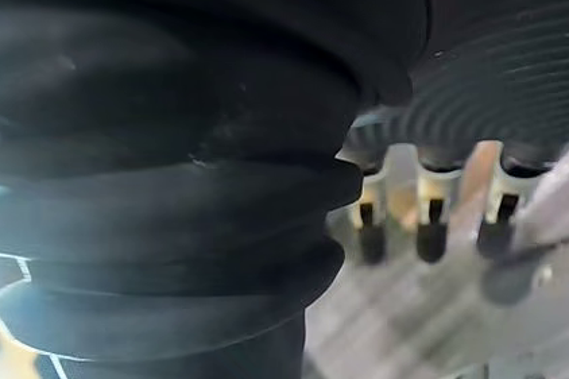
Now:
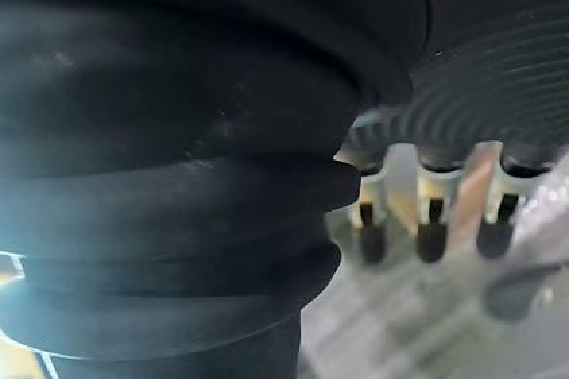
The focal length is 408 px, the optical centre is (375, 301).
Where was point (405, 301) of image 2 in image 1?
[405, 294]
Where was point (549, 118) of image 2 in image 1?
on the gripper
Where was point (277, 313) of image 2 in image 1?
on the gripper
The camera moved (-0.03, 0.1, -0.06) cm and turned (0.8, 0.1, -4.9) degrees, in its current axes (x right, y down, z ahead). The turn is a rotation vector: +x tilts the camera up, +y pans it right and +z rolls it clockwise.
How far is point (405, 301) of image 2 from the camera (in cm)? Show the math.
Same point in image 1: (405, 294)
Lens distortion: small
Without the rotation = (405, 294) rotated by (-0.8, -0.1, 4.9) degrees = (405, 302)
Parallax in y = 302 - 301 = 1 px, too small to triangulate
Depth ≈ 62.4 cm
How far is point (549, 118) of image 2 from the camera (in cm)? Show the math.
Same point in image 1: it moves with the camera, so can't triangulate
Depth ≈ 10.1 cm
